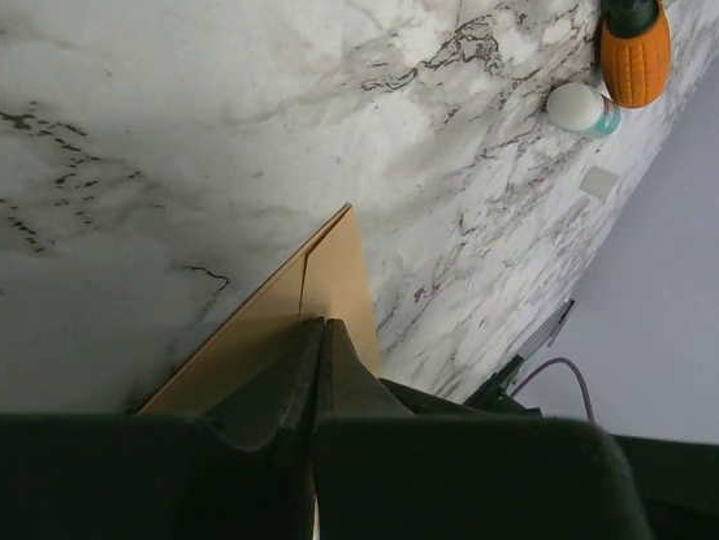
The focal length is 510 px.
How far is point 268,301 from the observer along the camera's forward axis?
4.87 inches

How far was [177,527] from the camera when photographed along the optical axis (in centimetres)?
3.2

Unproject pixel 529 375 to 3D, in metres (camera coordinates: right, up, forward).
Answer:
(0.270, -0.167, 0.815)

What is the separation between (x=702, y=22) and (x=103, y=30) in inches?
19.00

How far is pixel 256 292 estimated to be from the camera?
0.391 ft

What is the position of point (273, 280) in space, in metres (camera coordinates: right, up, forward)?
(-0.021, -0.002, 0.121)

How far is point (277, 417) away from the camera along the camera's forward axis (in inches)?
3.09

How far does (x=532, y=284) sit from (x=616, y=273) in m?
0.387

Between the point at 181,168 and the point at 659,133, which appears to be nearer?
the point at 181,168

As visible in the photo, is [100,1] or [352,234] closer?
[100,1]

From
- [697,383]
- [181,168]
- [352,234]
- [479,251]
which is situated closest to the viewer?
[181,168]

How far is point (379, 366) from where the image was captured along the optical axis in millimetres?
223

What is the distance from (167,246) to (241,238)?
0.059 feet

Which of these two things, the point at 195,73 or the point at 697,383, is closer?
the point at 195,73

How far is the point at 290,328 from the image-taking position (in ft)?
0.458

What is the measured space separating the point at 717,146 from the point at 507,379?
0.391m

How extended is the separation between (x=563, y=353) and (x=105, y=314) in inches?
33.20

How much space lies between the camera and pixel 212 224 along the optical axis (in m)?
0.096

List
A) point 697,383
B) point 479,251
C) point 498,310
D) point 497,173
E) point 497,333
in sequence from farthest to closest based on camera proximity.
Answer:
point 697,383, point 497,333, point 498,310, point 479,251, point 497,173

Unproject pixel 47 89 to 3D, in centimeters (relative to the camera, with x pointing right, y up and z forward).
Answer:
(-3.8, 2.2, 6.1)

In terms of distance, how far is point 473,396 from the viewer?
524mm

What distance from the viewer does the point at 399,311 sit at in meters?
0.207

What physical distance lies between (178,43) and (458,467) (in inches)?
2.65
